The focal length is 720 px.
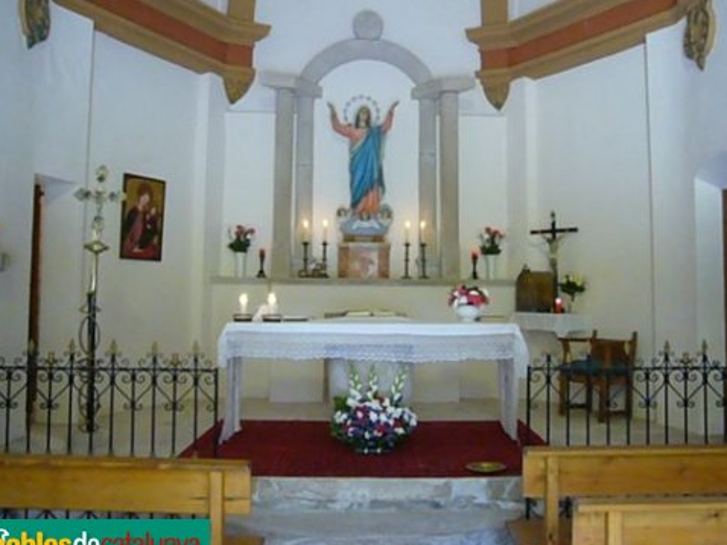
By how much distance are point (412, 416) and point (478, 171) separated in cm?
489

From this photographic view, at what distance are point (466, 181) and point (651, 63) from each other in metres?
3.02

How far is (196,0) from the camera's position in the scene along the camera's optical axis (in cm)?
912

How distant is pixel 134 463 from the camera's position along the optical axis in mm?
3346

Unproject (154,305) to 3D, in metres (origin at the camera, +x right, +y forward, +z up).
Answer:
(-2.50, 8.69, -0.39)

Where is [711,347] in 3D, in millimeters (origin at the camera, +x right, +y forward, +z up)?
(3476, 7056, -752)

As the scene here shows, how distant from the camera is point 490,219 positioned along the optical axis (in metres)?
9.83

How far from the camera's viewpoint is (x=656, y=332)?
7.60m

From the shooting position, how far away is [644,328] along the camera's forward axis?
7.82 metres

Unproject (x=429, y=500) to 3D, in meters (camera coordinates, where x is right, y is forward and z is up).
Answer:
(0.46, 4.98, -1.57)

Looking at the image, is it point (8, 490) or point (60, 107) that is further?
point (60, 107)

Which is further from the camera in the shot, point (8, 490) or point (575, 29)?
point (575, 29)

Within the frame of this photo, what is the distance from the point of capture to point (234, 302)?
9.23m

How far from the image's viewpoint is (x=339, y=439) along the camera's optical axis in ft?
19.6

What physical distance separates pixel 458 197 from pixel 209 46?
391cm

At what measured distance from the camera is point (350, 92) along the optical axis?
33.7 ft

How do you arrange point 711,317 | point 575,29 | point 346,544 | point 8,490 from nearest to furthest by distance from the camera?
point 8,490 → point 346,544 → point 711,317 → point 575,29

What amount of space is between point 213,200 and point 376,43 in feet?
10.4

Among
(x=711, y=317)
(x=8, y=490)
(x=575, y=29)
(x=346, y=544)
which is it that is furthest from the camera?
(x=575, y=29)

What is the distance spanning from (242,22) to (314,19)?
3.38 feet

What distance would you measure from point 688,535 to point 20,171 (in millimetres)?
6203

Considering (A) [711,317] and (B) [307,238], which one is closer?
(A) [711,317]

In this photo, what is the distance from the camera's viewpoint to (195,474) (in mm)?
3307
